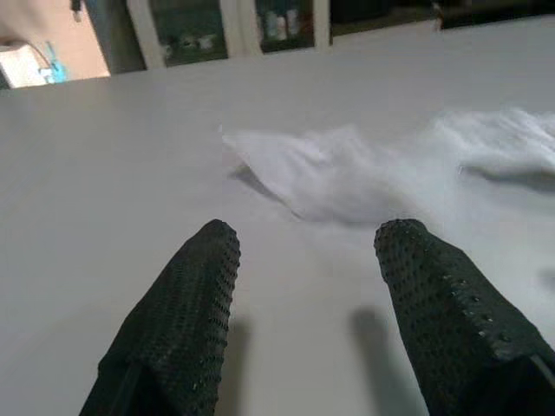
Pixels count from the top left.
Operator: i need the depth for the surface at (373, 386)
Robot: It's 11.7 centimeters away.
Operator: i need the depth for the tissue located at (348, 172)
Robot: It's 18.5 centimeters away.
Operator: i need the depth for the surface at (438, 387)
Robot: It's 6.9 centimeters away.
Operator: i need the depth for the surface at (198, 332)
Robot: It's 6.5 centimeters away.
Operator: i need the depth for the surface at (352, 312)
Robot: It's 14.1 centimeters away.
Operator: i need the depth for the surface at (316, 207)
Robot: It's 19.3 centimeters away.
